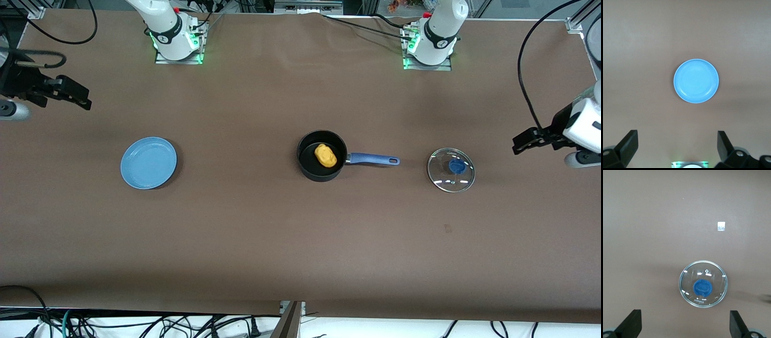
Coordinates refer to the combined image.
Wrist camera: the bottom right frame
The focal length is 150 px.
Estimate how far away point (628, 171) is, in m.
0.508
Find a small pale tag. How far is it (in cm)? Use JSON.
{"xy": [721, 227], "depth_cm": 50.8}
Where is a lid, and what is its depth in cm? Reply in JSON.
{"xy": [704, 283], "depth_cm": 50.4}
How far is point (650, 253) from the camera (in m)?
0.534
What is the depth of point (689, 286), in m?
0.536
